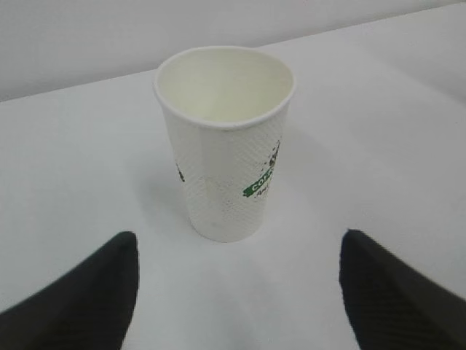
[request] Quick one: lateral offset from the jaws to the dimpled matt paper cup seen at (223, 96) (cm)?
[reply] left by 1 centimetre
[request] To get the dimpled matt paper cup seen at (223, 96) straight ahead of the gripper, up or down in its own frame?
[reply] up
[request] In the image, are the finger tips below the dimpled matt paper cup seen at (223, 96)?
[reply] yes
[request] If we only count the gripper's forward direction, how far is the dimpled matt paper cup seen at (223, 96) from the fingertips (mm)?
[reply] about 156 millimetres
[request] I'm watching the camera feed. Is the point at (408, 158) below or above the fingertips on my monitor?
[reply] above
